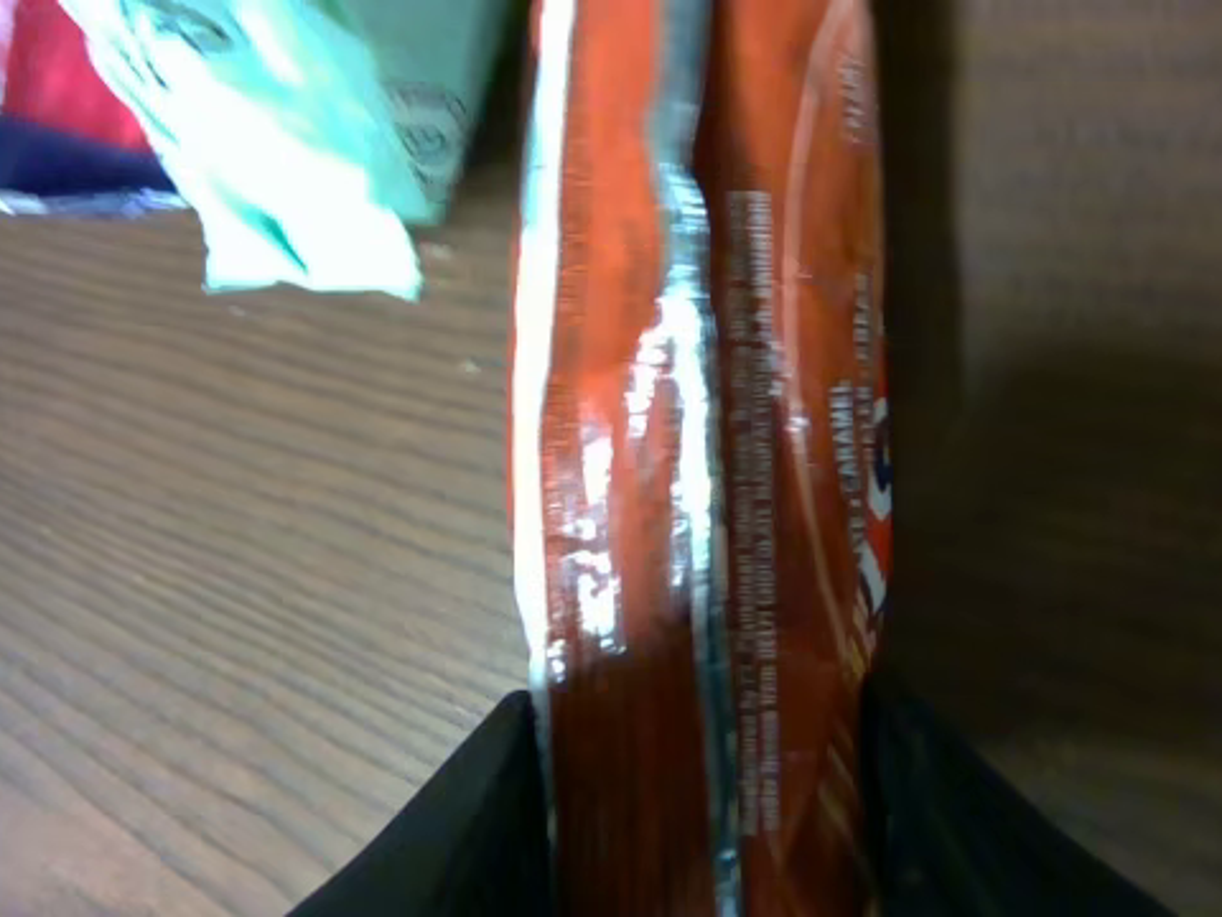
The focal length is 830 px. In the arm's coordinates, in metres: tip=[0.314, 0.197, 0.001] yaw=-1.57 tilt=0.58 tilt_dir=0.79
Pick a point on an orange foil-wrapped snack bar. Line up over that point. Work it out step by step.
Orange foil-wrapped snack bar: at (698, 398)
Spot straight below the gripper: (680, 758)
Error right in the image ≈ 0.008 m
Error up in the image ≈ 0.041 m
Image right, in the arm's axes = (cos(yaw), sin(yaw)) = (cos(-1.57), sin(-1.57)) = (0.001, -1.000)
Image up, in the arm's axes = (-sin(yaw), cos(yaw)) = (1.000, 0.001)
Move = error right × image right + error up × image up = 0.008 × (0.001, -1.000) + 0.041 × (1.000, 0.001) = (0.041, -0.008) m
Goal = tip + move = (0.314, 0.197) + (0.041, -0.008) = (0.355, 0.189) m
Distance to move = √(0.041² + (-0.008)²) = 0.042 m
Lined up already (within 0.02 m)? 0.042 ≥ 0.02, so no
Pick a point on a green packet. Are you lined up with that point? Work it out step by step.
Green packet: at (301, 100)
Spot straight below the gripper: (680, 758)
Error right in the image ≈ -0.026 m
Error up in the image ≈ 0.068 m
Image right, in the arm's axes = (cos(yaw), sin(yaw)) = (cos(-1.57), sin(-1.57)) = (0.001, -1.000)
Image up, in the arm's axes = (-sin(yaw), cos(yaw)) = (1.000, 0.001)
Move = error right × image right + error up × image up = -0.026 × (0.001, -1.000) + 0.068 × (1.000, 0.001) = (0.068, 0.026) m
Goal = tip + move = (0.314, 0.197) + (0.068, 0.026) = (0.382, 0.223) m
Distance to move = √(0.068² + 0.026²) = 0.073 m
Lined up (within 0.02 m)? 0.073 ≥ 0.02, so no
